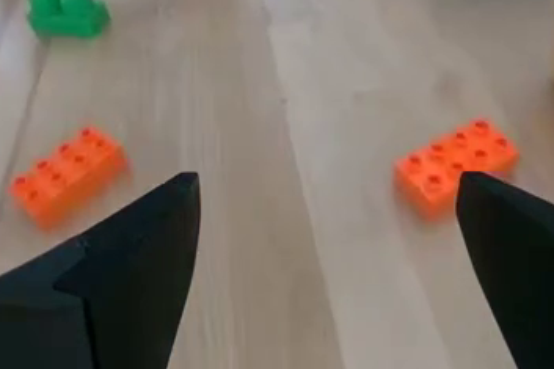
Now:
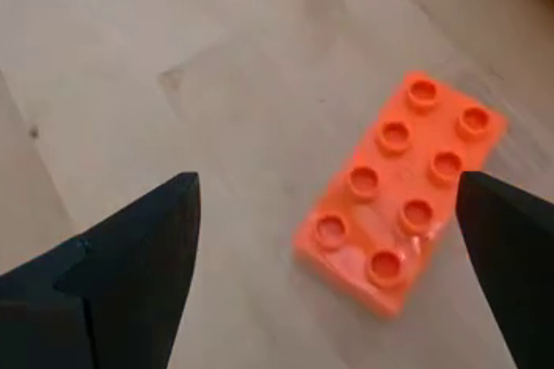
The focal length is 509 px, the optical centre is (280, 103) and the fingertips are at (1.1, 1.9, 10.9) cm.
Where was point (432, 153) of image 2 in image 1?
[475, 149]
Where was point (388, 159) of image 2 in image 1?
[453, 145]
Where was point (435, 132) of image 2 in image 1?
[480, 142]
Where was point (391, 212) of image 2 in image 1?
[446, 164]
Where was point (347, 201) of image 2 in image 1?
[427, 155]
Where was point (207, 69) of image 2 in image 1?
[374, 97]
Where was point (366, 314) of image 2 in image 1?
[418, 214]
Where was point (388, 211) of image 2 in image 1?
[444, 163]
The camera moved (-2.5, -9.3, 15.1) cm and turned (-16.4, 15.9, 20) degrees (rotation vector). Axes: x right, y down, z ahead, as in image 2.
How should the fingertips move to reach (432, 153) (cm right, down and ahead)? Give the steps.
Match in image 1: (475, 149)
Lens distortion: small
Corrected for the turn = (475, 149) rotated by (16.4, -15.9, -20) degrees = (309, -38)
Shift in y = -38 - 153 = -191 px
Pixels from centre = -38 - 103 = -141 px
Depth = (focal length * move down - pixels from centre * move ahead) / shift = (509 * (-9.3) - (-141) * 15.1) / (-191) = (-4733.7 - (-2129.1)) / (-191) = -2604.6 / (-191) = 13.6 cm
Right of the camera = (x - centre x) * depth / focal length = (432 - 280) * 13.6 / 509 = 4.1 cm
Down from the camera = (y - centre y) * depth / focal length = (153 - 103) * 13.6 / 509 = 1.3 cm
Offset = (right, down, depth) - fingertips = (4.1, 1.3, 13.6) - (1.1, 1.9, 10.9) = (3.0, -0.6, 2.7) cm
Is that point where the fingertips would close? no
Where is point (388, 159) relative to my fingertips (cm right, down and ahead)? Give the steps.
Match in image 1: (453, 145)
Lens distortion: small
Corrected for the turn = (453, 145) rotated by (16.4, -15.9, -20) degrees = (289, -35)
Shift in y = -35 - 159 = -194 px
Pixels from centre = -35 - 103 = -138 px
Depth = (focal length * move down - pixels from centre * move ahead) / shift = (509 * (-9.3) - (-138) * 15.1) / (-194) = (-4733.7 - (-2083.8)) / (-194) = -2649.9 / (-194) = 13.7 cm
Right of the camera = (x - centre x) * depth / focal length = (388 - 280) * 13.7 / 509 = 2.9 cm
Down from the camera = (y - centre y) * depth / focal length = (159 - 103) * 13.7 / 509 = 1.5 cm
Offset = (right, down, depth) - fingertips = (2.9, 1.5, 13.7) - (1.1, 1.9, 10.9) = (1.8, -0.4, 2.8) cm
Is that point where the fingertips would close? no
